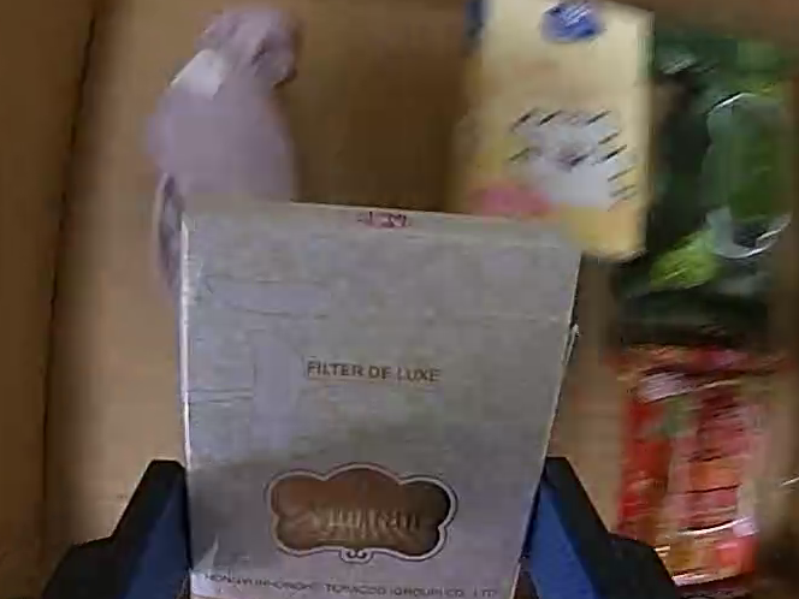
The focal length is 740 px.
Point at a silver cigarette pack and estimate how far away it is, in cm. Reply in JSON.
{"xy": [367, 461], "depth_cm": 11.0}
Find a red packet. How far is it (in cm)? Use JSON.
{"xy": [698, 461], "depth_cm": 25.0}
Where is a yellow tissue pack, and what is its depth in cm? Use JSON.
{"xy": [554, 118], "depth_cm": 23.9}
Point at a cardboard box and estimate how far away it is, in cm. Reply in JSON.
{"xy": [12, 208], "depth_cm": 20.7}
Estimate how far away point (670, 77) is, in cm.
25.6
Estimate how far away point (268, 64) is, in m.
0.24
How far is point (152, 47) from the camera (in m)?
0.27
